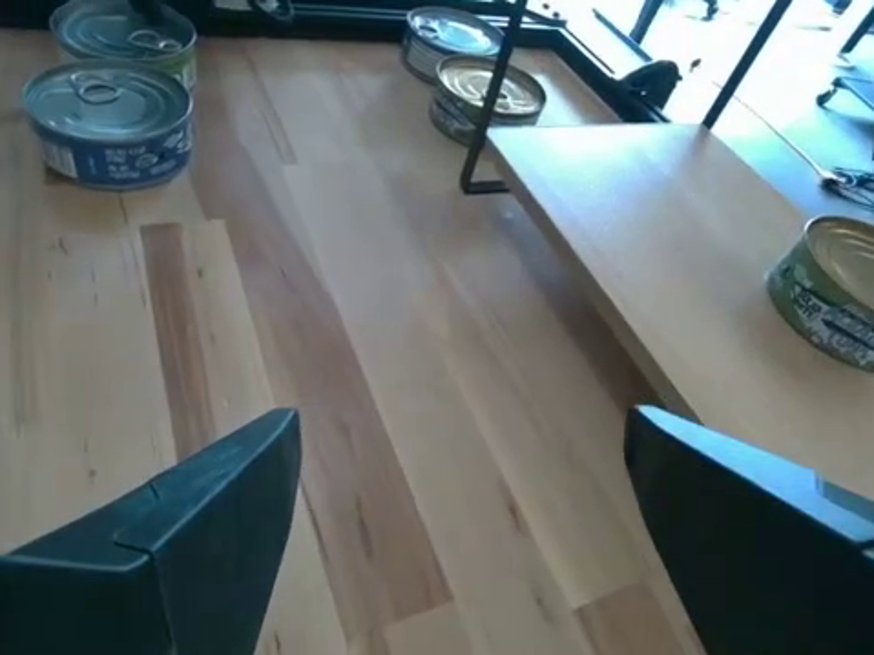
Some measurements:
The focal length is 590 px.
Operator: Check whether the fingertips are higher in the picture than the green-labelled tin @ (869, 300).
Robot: No.
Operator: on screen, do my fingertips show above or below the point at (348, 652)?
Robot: The fingertips appear above the point at (348, 652) in the photo.
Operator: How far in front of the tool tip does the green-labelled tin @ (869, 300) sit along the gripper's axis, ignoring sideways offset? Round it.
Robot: The green-labelled tin @ (869, 300) is 18 centimetres ahead.
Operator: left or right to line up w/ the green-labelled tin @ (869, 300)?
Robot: Going by the photo, right.
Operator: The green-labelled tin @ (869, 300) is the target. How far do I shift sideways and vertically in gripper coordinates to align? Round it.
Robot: Shift 21 centimetres to the right and 3 centimetres down.
